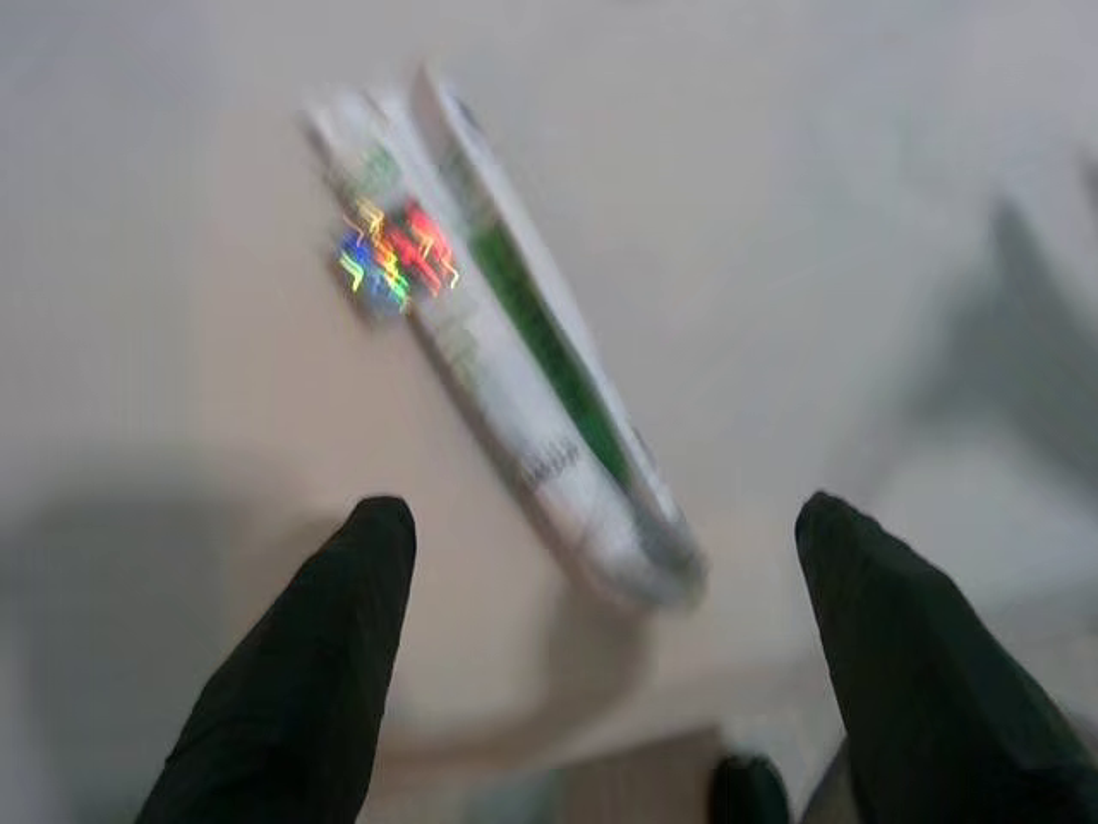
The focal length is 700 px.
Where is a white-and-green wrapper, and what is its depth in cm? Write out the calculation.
Position in the image: (500, 327)
Endpoints: (347, 91), (630, 607)
Apparent size = sqrt((630 - 347)^2 + (607 - 91)^2) = 589 px
True size ≈ 13.5 cm
Distance = focal length * true size / apparent size = 700 * 13.5 / 589 = 16.0 cm
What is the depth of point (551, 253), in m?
0.160
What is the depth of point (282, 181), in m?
0.154
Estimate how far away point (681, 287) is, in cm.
16.5
